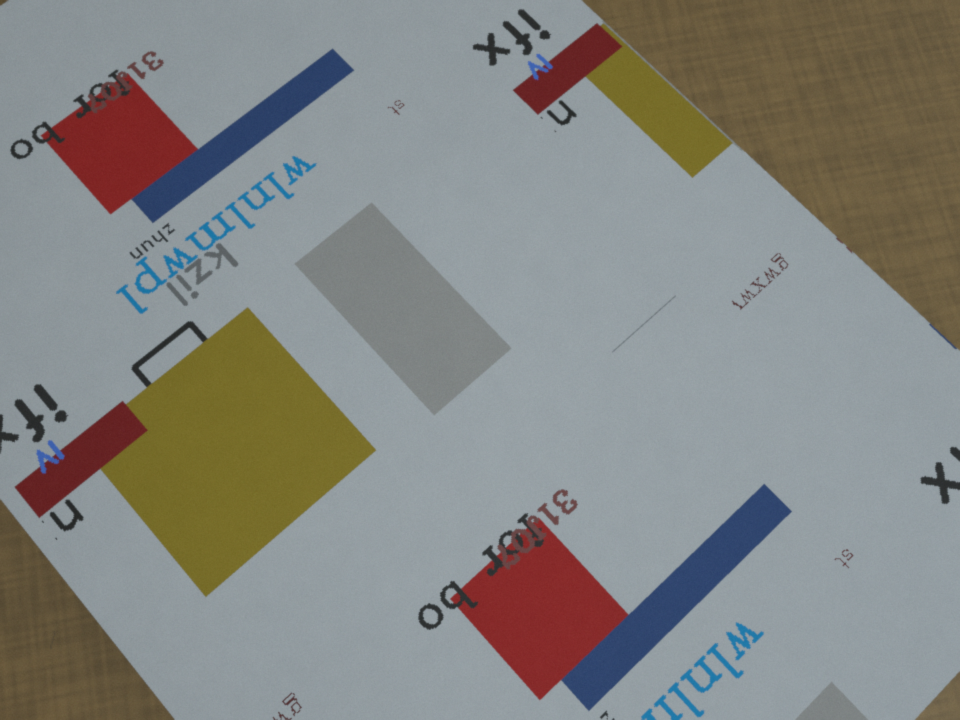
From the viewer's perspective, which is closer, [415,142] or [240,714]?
[240,714]

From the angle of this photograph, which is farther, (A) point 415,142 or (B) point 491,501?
(A) point 415,142

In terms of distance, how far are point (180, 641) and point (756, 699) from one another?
0.369 feet

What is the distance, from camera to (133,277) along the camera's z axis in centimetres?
23.9

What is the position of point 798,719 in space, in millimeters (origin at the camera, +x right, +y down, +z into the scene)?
(62, 69, 214)

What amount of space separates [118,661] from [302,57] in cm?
13.9

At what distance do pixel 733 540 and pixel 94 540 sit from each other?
0.421ft

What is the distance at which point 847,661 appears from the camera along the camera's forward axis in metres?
0.22

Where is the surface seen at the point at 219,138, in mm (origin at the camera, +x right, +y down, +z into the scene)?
(-59, -50, 249)

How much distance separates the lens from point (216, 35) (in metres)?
0.26

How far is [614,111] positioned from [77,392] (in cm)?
13.3

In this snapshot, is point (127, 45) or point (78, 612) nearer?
point (78, 612)

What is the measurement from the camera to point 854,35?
277 mm

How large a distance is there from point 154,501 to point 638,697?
104mm

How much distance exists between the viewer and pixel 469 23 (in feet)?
0.85

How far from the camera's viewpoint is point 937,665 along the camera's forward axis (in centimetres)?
21.8

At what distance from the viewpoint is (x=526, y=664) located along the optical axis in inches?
8.51

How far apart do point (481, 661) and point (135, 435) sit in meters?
0.08

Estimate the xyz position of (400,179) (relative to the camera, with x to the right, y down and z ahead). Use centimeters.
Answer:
(-1.8, -4.0, 24.7)

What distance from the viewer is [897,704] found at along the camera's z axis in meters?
0.21

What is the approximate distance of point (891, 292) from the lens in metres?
0.24
